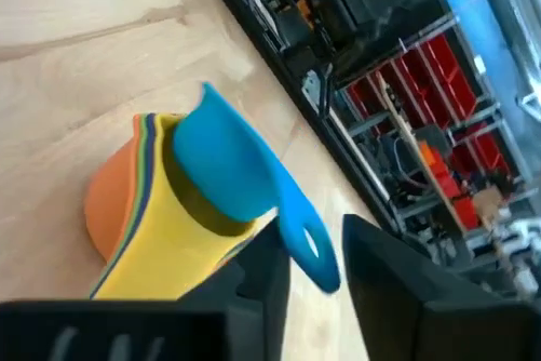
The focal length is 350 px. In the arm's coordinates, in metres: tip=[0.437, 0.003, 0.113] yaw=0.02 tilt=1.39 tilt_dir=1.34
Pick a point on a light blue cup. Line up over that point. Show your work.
Light blue cup: pixel (234, 170)
Where the gripper would land: (90, 337)
Gap right in the picture ≈ -0.015 m (measured in the arm's xy plane; from this camera angle, the point appears right of the landing spot)
Gap up in the picture ≈ 0.032 m
Picture right, in the arm's axes = (cos(yaw), sin(yaw)) = (cos(0.02), sin(0.02)) = (1.000, 0.020)
Picture up, in the arm's axes = (-sin(yaw), cos(yaw)) = (-0.020, 1.000)
Move = gap right × picture right + gap up × picture up = -0.015 × (1.000, 0.020) + 0.032 × (-0.020, 1.000) = (-0.016, 0.032) m
Goal = tip + move = (0.437, 0.003) + (-0.016, 0.032) = (0.421, 0.035) m
Distance to move = √((-0.016)² + 0.032²) = 0.036 m
Lined up already (within 0.02 m)? 0.036 ≥ 0.02, so no
